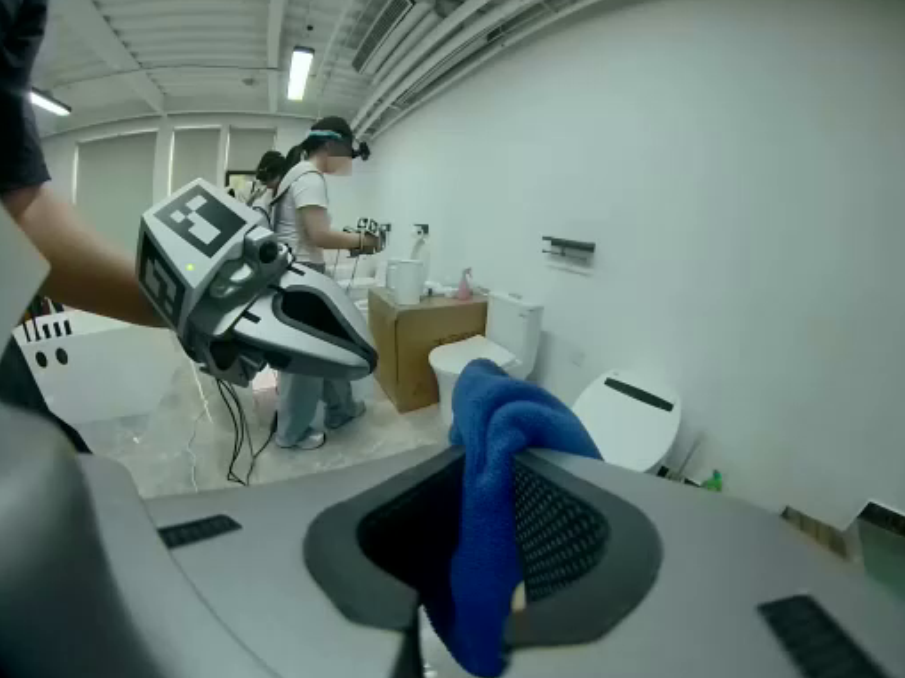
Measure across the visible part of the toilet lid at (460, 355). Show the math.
Physical span: about 44.1 cm
Opposite edges: (429, 359), (505, 350)
Span in the image = sqrt((505 - 429)^2 + (359 - 350)^2) = 77 px
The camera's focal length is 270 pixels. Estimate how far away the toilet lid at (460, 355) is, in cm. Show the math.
Depth = focal length * physical span / span in the image = 270 * 44.1 / 77 = 154.6 cm
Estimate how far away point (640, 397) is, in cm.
103.2
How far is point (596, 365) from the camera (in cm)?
146.2
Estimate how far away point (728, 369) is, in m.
0.941
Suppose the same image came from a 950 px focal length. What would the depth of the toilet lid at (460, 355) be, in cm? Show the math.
Depth = focal length * physical span / span in the image = 950 * 44.1 / 77 = 544.1 cm
